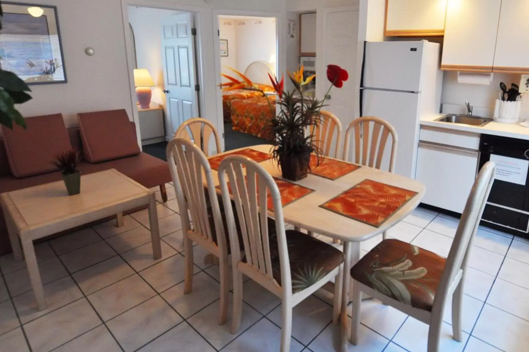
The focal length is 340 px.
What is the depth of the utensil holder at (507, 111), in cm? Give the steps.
Edges: (494, 111), (520, 111)
Real size ~ 22.6 cm
Size in pixels = 520 - 494 = 26 px
Depth = focal length * real size / size in pixels = 340 * 22.6 / 26 = 295.5 cm
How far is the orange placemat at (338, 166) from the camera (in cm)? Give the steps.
Edges: (312, 155), (360, 167)
Real size ~ 31.4 cm
Size in pixels = sqrt((360 - 312)**2 + (167 - 155)**2) = 49 px
Depth = focal length * real size / size in pixels = 340 * 31.4 / 49 = 217.9 cm
